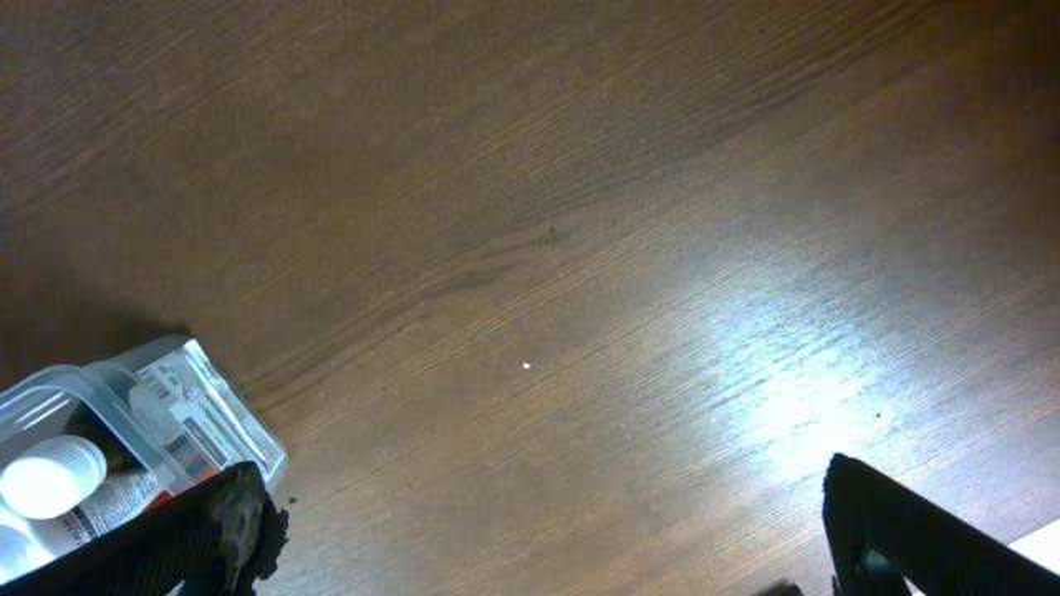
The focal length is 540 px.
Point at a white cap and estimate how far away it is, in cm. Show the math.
Position in the image: (57, 472)
Endpoints: (33, 446), (73, 505)
Size in the image = sqrt((73 - 33)^2 + (505 - 446)^2) = 71 px
True size ≈ 2.9 cm
Distance from the camera = focal length * true size / size in the image = 540 * 2.9 / 71 = 22.1 cm
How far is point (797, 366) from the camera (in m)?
0.358
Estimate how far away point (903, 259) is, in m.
0.345
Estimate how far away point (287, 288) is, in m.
0.325
